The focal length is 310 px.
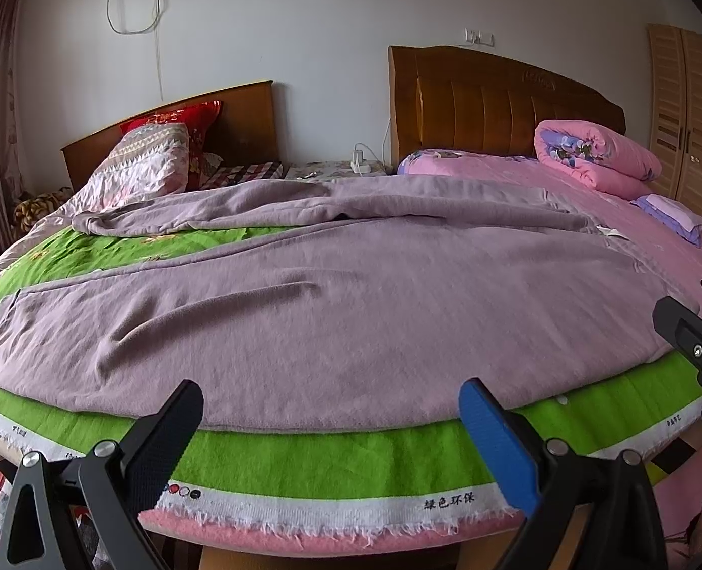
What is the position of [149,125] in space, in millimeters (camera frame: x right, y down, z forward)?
(-960, -794, 1136)

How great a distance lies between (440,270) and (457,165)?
102.4 cm

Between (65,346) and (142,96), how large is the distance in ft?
5.959

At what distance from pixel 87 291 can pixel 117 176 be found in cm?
121.0

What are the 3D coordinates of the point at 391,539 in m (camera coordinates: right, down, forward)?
(0.019, 0.106, 0.098)

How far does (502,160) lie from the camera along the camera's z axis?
50.09 inches

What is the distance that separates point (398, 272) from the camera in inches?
9.94

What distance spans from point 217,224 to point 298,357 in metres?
0.239

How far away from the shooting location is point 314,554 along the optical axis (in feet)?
0.313

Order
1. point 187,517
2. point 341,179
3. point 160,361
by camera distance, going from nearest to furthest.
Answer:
point 187,517 → point 160,361 → point 341,179

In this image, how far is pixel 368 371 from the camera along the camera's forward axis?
0.170m

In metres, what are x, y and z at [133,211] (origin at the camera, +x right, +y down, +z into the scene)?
(-0.355, -0.126, 0.412)

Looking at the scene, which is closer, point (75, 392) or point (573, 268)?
point (75, 392)

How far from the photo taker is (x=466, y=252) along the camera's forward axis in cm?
28.0

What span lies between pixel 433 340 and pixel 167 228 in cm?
35.6

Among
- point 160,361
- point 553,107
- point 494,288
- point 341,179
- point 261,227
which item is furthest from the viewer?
point 553,107

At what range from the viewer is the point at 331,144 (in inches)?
61.10

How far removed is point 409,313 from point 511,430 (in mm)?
142

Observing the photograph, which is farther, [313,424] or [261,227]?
[261,227]

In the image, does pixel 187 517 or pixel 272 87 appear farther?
pixel 272 87

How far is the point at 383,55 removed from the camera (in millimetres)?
1298

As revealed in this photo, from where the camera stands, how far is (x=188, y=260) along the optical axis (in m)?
0.273

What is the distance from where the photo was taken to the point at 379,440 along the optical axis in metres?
0.142
